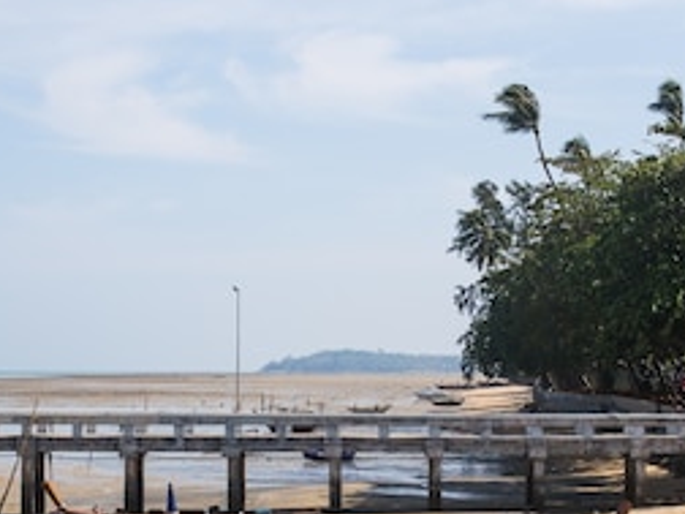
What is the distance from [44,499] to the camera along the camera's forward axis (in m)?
46.3

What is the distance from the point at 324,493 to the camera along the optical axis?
162ft

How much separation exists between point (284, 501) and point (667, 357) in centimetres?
1533

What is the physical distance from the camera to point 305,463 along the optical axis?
6677 cm

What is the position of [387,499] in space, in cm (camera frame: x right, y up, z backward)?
(135, -732, -4695)

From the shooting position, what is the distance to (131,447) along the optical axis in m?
42.7

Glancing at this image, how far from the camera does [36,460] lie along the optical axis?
4335 cm

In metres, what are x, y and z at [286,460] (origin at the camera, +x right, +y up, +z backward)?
(-2.49, -9.12, -69.61)

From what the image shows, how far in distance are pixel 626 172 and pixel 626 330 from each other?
6.10 m

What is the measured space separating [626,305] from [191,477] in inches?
727

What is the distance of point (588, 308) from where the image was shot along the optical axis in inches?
2345

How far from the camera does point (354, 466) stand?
62087mm

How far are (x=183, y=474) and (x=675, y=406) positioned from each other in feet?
62.5

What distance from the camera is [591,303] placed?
57.0 m

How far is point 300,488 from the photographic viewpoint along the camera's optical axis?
52.5 meters

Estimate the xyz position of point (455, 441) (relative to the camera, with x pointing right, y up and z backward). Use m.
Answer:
(3.09, -5.06, -42.47)
